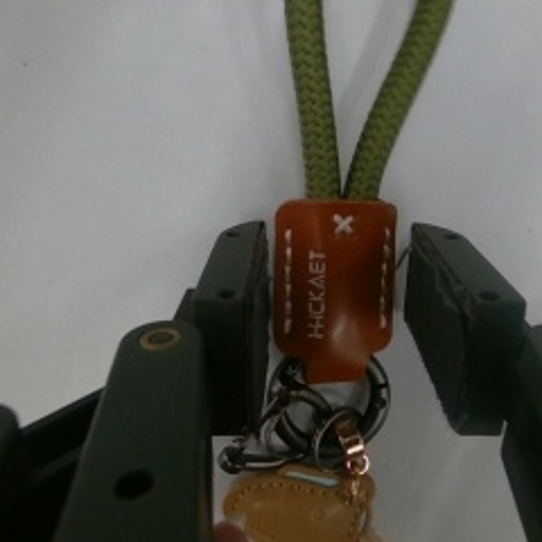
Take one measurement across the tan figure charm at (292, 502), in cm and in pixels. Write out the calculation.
Real size ≈ 3.0 cm
Opposite edges: (224, 502), (369, 502)
Size in pixels = 369 - 224 = 145 px
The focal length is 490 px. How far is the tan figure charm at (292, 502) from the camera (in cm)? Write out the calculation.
Distance = focal length · real size / size in pixels = 490 · 3.0 / 145 = 10.1 cm
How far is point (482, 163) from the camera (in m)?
0.111
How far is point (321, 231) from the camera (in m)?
0.091
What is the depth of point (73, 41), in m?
0.098
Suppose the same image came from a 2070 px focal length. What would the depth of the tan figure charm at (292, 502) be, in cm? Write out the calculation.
Distance = focal length · real size / size in pixels = 2070 · 3.0 / 145 = 42.8 cm
